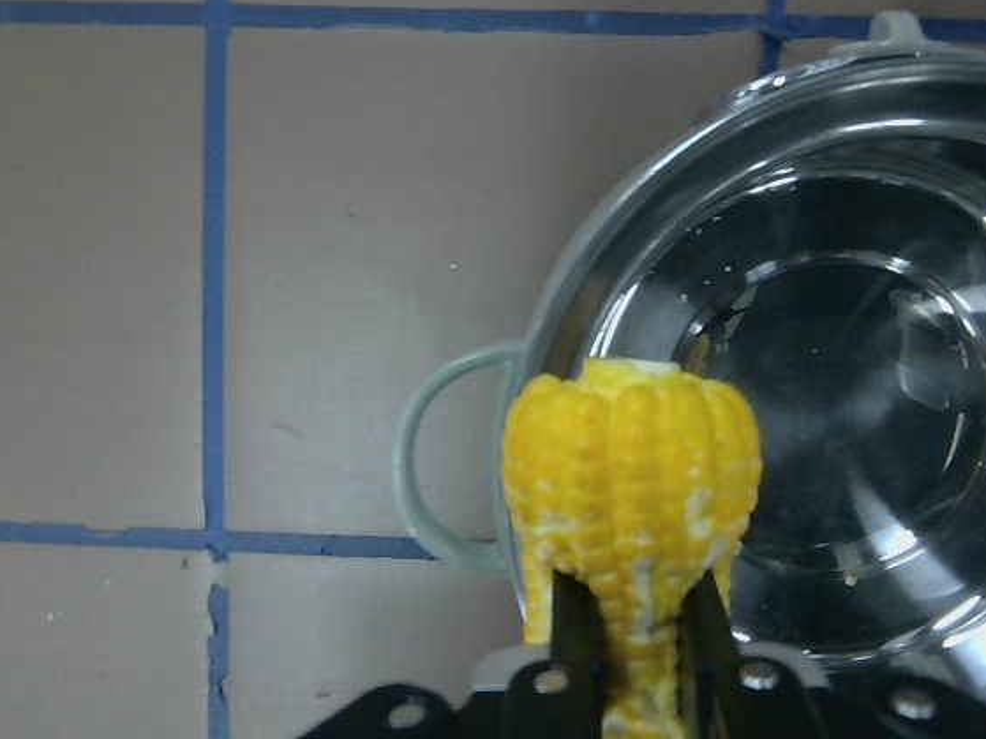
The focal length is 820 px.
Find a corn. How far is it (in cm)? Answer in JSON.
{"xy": [628, 457], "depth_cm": 13.9}
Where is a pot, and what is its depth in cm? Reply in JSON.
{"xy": [881, 240], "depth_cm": 32.5}
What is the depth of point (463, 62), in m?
0.36
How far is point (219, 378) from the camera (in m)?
0.38
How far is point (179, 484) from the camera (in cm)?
38.1
